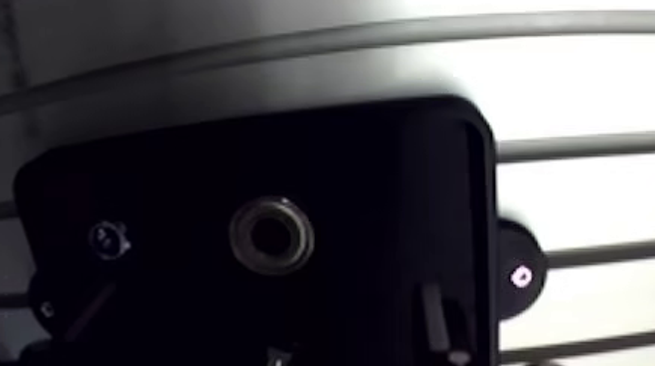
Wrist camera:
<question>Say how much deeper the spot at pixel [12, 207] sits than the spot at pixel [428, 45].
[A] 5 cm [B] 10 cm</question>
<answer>[A]</answer>
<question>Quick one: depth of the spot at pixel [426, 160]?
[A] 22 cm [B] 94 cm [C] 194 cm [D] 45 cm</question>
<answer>[A]</answer>
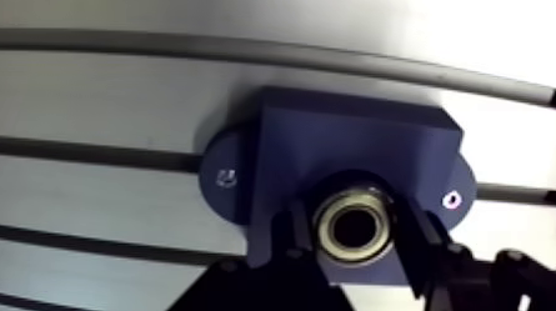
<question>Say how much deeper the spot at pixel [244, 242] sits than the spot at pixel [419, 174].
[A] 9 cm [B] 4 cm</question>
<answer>[B]</answer>
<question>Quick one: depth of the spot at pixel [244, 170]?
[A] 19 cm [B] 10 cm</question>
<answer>[A]</answer>
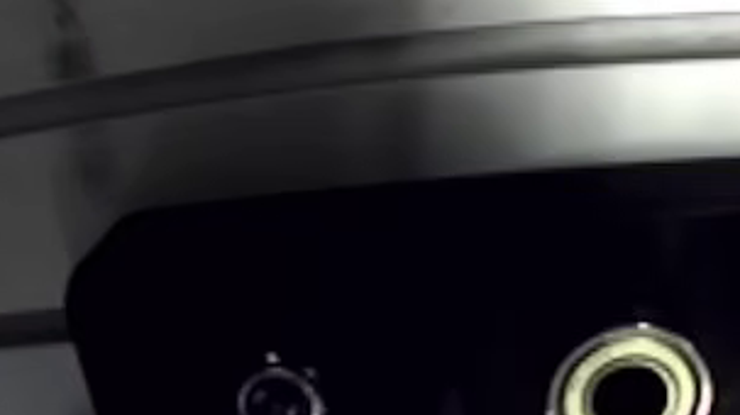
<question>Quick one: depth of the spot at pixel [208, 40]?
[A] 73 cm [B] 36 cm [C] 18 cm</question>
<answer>[C]</answer>
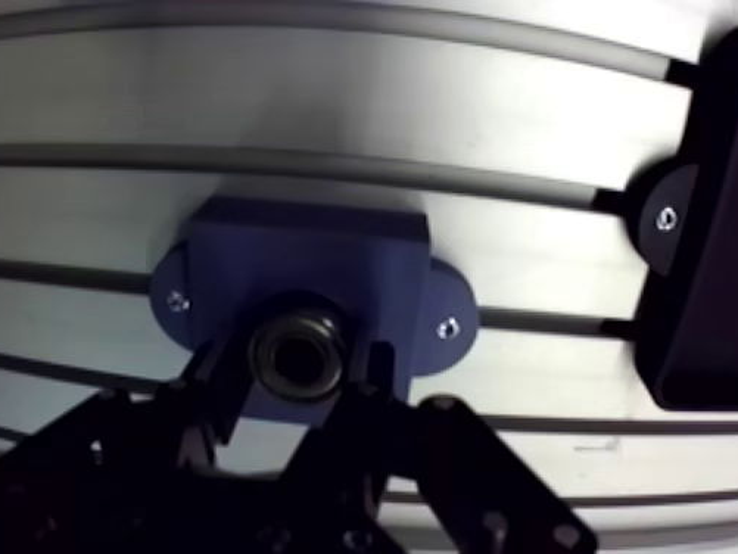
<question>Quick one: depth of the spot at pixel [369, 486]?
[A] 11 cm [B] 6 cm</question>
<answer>[A]</answer>
